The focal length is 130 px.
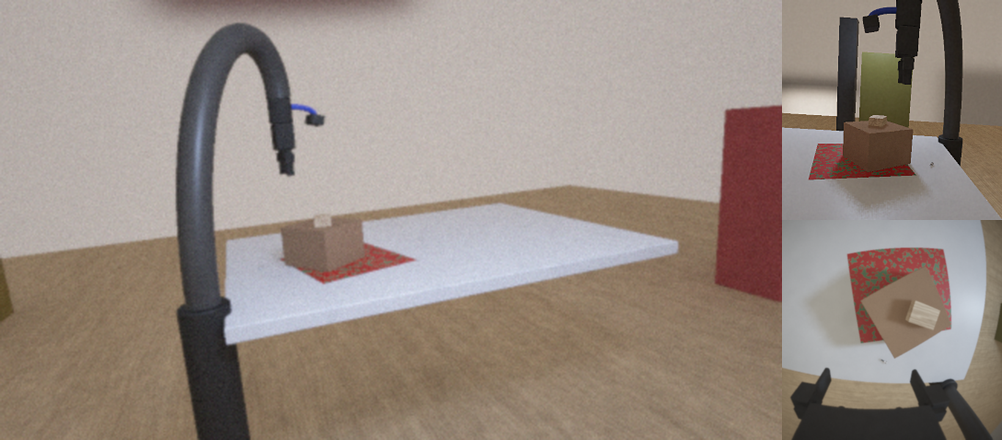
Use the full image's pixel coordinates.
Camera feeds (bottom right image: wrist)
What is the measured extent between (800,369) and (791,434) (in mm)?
2552

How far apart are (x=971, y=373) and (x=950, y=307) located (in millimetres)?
1428

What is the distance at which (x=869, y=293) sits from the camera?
304mm

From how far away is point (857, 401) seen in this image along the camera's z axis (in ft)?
3.84

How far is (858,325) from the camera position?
319 mm

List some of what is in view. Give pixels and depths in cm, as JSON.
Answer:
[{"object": "box", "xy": [896, 309], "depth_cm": 23.1}, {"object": "block", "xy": [922, 315], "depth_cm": 21.9}]

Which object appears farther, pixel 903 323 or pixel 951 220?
pixel 951 220

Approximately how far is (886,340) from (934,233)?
1.091 feet

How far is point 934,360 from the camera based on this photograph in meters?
0.38

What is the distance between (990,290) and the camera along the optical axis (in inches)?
43.56

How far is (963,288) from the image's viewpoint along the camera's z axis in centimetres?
34.2

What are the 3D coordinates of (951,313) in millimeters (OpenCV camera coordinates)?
(179, -49, 354)

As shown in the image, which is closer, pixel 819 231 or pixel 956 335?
pixel 819 231

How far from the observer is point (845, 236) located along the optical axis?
0.837 feet

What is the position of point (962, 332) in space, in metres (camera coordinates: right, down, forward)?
(0.229, 0.009, 0.377)

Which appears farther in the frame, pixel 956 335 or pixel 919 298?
pixel 956 335

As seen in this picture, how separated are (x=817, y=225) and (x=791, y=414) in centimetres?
210.7

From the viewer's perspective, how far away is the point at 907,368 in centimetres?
37.5
